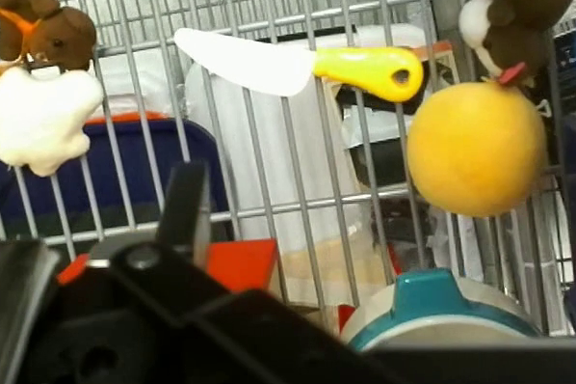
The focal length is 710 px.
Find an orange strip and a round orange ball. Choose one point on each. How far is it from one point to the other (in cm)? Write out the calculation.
Orange strip: pixel (30, 27), depth ≈ 36.1 cm
Round orange ball: pixel (478, 149), depth ≈ 32.0 cm
Difference across the image ≈ 22.5 cm
Depth difference = 36.1 - 32.0 = 4.1 cm
Total distance = sqrt(difference across the image^2 + depth difference^2) = sqrt(22.5^2 + 4.1^2) = 22.9 cm
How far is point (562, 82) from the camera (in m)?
0.350
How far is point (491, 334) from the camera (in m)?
0.330
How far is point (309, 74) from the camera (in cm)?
37.1
